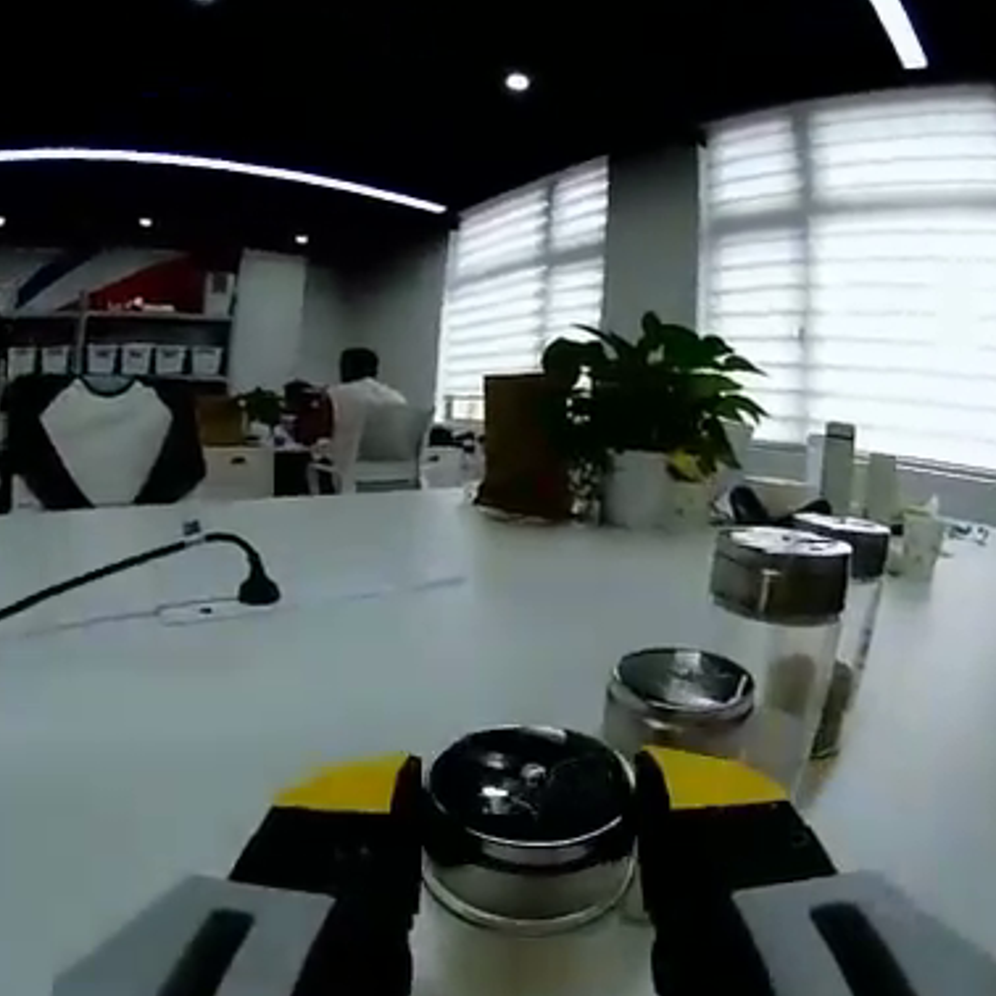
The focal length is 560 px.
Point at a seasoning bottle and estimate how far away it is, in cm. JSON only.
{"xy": [775, 578], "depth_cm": 17.0}
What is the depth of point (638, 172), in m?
2.688
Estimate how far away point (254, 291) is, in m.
4.290
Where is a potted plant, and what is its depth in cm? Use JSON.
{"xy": [641, 428], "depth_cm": 88.5}
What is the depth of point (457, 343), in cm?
414.3
